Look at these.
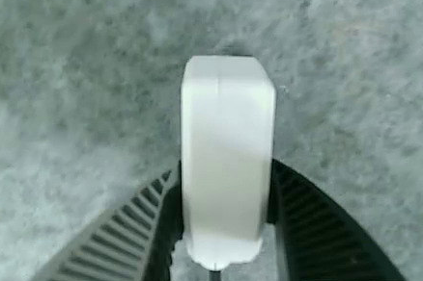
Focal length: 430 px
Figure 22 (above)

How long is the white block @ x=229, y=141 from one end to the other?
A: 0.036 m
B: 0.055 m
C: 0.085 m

B

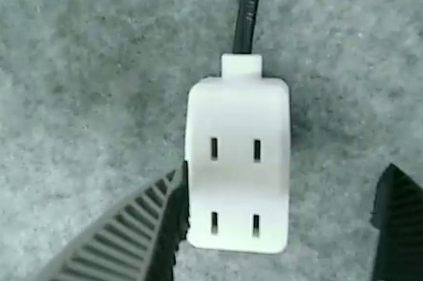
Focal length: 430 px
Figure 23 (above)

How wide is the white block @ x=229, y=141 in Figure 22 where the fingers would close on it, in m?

0.022 m

